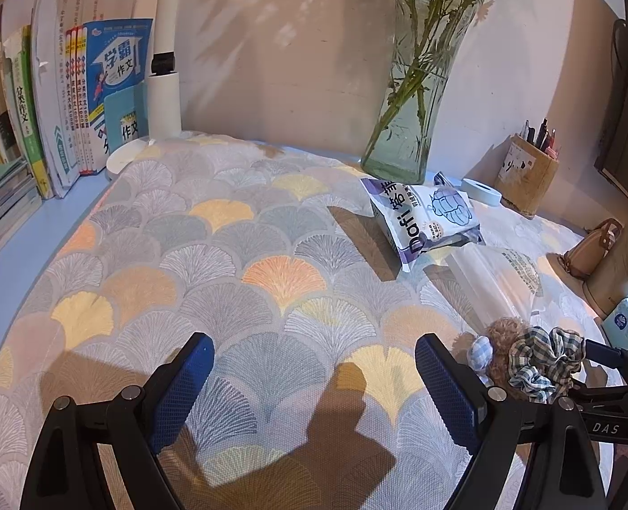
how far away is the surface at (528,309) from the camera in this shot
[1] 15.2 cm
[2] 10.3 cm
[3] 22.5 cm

1

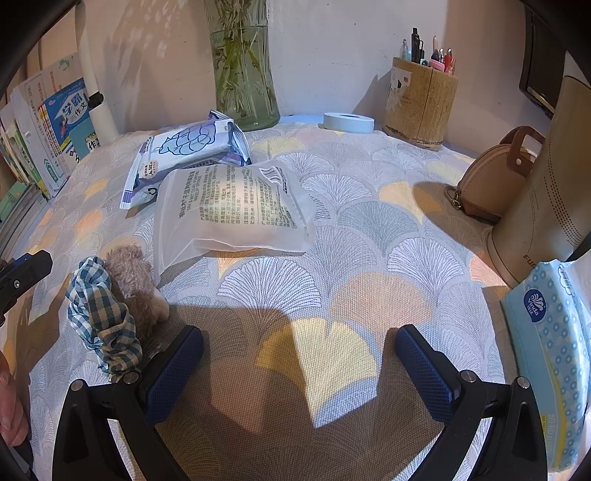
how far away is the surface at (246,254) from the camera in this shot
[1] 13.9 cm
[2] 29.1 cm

1

